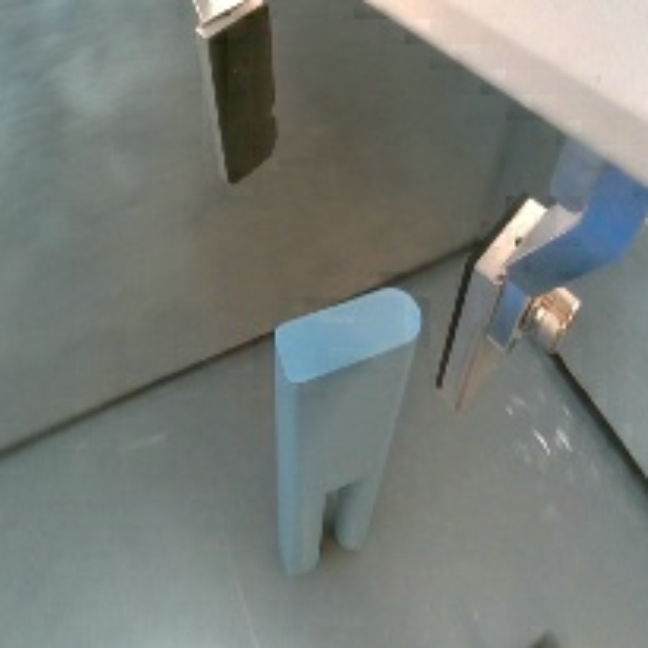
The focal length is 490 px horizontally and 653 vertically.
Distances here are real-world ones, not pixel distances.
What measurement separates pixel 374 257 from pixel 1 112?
0.807 ft

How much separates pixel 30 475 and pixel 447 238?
0.319 metres

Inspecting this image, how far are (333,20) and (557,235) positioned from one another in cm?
29.1

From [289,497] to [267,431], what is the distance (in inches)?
4.14

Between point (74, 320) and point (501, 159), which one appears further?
point (501, 159)

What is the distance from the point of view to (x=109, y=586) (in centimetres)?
26.8

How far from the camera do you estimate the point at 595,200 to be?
8.6 centimetres

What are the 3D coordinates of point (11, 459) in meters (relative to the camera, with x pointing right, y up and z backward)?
(-0.194, -0.063, -0.300)

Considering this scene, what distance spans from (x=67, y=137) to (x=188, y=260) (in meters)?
0.088

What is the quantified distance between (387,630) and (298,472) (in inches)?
4.49

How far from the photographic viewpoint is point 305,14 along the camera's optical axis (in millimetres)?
336

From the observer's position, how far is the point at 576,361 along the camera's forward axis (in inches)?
13.56

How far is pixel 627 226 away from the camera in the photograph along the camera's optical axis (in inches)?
3.35

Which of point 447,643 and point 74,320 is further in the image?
point 74,320

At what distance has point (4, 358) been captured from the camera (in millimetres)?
292

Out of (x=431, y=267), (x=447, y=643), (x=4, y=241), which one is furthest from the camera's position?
(x=431, y=267)

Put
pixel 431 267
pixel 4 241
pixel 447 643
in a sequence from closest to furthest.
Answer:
pixel 447 643
pixel 4 241
pixel 431 267

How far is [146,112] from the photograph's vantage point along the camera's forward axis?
1.008ft

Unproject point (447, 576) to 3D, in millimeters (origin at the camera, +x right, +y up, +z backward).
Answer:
(71, -110, -282)

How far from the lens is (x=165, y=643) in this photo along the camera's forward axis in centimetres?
25.6

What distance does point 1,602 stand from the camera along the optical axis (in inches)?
10.24

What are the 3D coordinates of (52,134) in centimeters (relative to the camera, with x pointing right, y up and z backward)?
(-16.0, 8.4, -29.0)

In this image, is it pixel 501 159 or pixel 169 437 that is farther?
pixel 501 159
